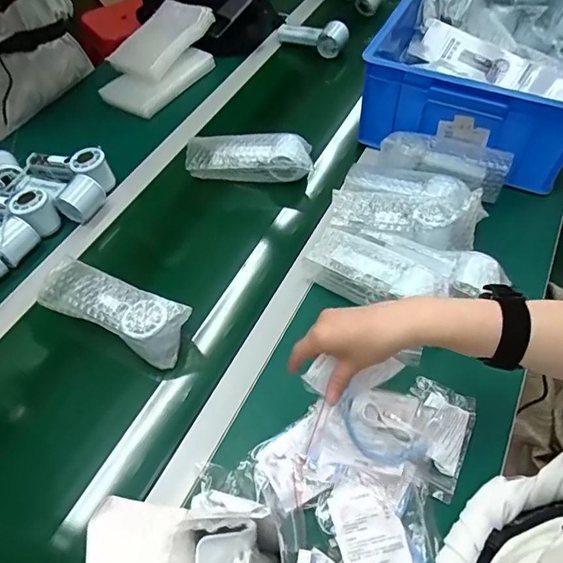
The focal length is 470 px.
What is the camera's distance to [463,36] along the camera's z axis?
821 millimetres

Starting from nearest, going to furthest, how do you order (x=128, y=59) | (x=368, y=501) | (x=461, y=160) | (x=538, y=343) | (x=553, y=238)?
(x=538, y=343) → (x=368, y=501) → (x=461, y=160) → (x=553, y=238) → (x=128, y=59)

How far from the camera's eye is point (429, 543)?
1.594 feet

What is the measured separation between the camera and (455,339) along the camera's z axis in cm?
39.4

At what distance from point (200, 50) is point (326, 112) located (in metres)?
0.328

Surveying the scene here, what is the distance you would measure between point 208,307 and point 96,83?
1.922 ft

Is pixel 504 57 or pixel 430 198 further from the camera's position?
pixel 504 57

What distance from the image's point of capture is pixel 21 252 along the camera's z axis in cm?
70.0

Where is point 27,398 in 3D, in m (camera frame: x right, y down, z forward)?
(-0.431, 0.198, 0.801)

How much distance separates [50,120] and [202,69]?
14.31 inches

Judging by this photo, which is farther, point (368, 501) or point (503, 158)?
point (503, 158)

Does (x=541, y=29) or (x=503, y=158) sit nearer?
(x=503, y=158)

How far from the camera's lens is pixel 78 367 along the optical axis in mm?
889

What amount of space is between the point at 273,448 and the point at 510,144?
0.557 metres

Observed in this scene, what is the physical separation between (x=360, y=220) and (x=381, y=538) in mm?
391

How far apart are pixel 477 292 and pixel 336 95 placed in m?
0.698

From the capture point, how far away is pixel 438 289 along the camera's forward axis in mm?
598

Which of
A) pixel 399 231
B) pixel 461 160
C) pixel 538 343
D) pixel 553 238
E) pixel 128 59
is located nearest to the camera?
pixel 538 343

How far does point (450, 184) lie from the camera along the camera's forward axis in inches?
27.59

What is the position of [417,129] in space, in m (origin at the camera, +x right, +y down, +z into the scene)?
(0.226, -0.252, 0.783)

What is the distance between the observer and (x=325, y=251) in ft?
2.104

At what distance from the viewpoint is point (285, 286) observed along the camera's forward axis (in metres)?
0.686

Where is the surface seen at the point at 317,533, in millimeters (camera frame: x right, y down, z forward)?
(37, 264, 493)
